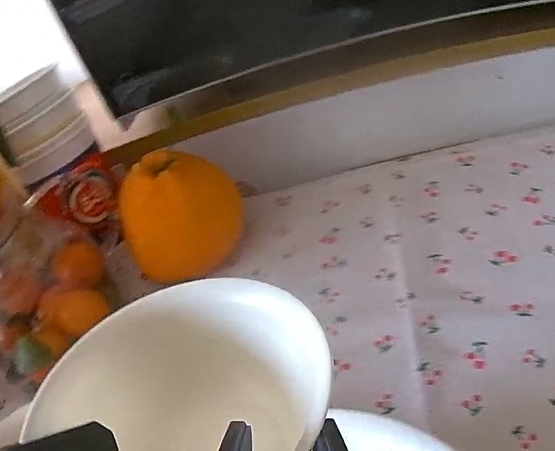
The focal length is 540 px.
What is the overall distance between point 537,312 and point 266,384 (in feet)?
0.614

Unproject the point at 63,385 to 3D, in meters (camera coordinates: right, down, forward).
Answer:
(-0.077, 0.055, 0.177)

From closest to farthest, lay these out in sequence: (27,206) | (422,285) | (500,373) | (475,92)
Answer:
1. (500,373)
2. (422,285)
3. (27,206)
4. (475,92)

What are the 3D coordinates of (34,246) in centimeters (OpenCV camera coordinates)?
(-16.8, 1.1, 35.2)

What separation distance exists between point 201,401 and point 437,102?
1.093 ft

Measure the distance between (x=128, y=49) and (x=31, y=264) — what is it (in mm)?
166

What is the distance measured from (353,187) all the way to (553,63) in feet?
0.653

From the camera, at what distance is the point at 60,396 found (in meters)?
0.175

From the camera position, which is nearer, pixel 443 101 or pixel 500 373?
pixel 500 373

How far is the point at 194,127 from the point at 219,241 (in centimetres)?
12.6

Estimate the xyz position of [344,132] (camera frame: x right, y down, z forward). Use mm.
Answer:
(55, -79, 450)

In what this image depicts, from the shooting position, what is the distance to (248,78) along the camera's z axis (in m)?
0.470

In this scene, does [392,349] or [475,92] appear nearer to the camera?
[392,349]

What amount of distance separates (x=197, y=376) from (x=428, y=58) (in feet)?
1.066

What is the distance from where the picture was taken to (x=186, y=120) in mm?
459

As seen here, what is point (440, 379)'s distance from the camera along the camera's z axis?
0.271 m

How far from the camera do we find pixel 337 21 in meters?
0.354

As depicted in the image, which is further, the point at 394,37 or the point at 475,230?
the point at 394,37

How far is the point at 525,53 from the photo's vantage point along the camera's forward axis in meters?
0.391

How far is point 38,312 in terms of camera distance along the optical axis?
359mm

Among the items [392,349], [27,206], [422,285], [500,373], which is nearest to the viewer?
[500,373]

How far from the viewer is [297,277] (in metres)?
0.375

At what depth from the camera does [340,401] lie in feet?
0.929
